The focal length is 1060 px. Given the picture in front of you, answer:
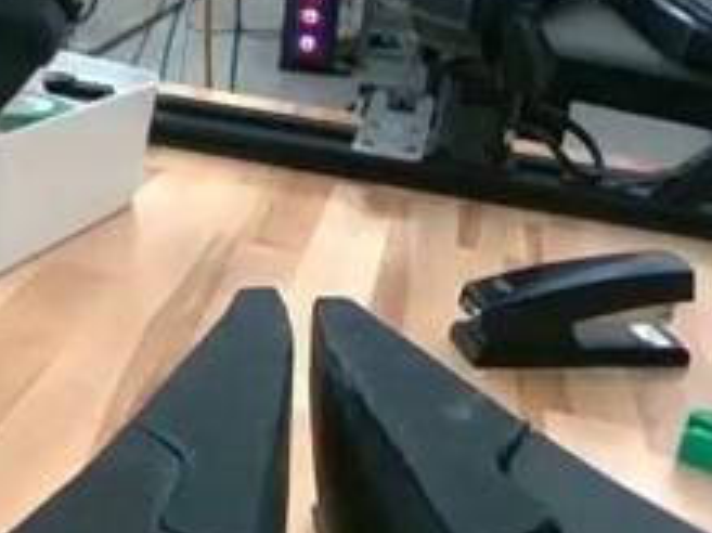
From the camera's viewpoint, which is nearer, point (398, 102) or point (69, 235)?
point (69, 235)

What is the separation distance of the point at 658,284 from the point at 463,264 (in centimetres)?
14.2

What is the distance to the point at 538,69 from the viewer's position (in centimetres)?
75.2

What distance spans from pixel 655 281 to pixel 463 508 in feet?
1.697

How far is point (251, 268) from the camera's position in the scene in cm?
61.9

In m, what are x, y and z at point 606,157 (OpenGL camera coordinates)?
(0.193, 0.088, -0.859)

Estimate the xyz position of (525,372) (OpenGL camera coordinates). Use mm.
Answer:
(82, -52, -553)

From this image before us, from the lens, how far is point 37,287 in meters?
0.552

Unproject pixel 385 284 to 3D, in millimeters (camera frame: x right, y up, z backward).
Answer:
(15, -9, -631)

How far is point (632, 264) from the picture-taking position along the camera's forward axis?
570 mm

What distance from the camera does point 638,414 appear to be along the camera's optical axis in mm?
534

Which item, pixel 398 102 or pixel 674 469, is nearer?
pixel 674 469

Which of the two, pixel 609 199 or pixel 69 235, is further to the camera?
pixel 609 199

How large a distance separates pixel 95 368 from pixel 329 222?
26.1cm

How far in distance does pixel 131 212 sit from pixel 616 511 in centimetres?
62.2

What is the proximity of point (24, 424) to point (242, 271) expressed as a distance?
205 mm

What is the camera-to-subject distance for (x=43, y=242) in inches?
23.55

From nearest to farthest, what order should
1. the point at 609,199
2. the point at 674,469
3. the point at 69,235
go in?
the point at 674,469
the point at 69,235
the point at 609,199

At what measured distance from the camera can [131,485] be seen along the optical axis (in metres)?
0.067

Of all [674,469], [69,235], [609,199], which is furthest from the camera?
[609,199]

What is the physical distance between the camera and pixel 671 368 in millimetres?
587

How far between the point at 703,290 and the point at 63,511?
0.679 m

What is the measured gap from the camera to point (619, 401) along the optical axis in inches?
21.31
